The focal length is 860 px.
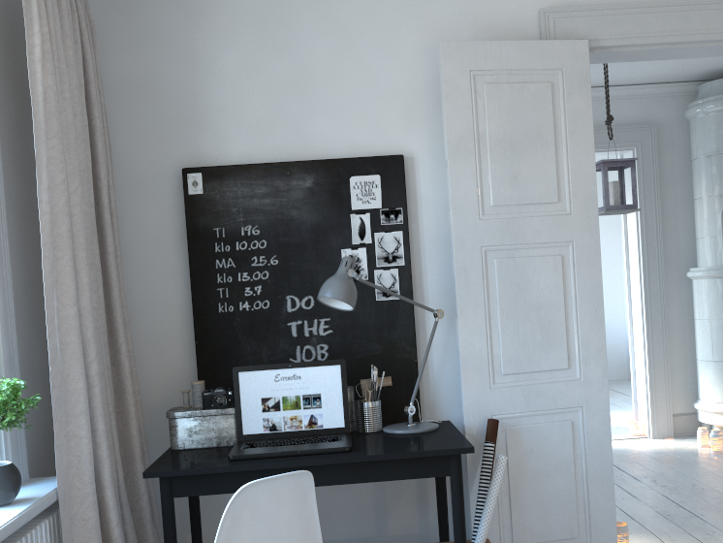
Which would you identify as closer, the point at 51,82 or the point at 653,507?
the point at 51,82

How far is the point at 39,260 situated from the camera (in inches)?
134

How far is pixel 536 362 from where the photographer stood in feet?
12.0

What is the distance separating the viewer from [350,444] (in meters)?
3.09

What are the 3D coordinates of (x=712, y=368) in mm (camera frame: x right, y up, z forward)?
(2665, -738, 6444)

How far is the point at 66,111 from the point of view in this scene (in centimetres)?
307

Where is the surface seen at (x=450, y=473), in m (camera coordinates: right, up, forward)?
(0.32, -0.72, 3.04)

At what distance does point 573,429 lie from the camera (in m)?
3.69

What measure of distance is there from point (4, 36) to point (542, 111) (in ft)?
7.04

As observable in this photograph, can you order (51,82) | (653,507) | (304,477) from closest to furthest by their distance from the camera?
(304,477) → (51,82) → (653,507)

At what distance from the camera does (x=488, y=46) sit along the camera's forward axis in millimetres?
3671

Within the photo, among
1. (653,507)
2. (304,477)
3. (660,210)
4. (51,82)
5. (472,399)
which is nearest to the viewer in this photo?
(304,477)

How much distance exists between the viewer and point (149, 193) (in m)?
3.75

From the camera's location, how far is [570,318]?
370cm

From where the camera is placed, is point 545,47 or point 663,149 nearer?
point 545,47

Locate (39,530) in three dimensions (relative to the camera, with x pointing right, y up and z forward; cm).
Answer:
(-104, -84, 274)

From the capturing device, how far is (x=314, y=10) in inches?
150

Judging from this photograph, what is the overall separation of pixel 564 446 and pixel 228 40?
2.28 meters

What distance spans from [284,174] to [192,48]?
0.67 metres

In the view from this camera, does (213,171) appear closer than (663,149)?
Yes

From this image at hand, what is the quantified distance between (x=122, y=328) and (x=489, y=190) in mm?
1614

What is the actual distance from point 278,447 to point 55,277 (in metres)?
0.98

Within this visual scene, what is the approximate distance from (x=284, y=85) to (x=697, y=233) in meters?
4.14
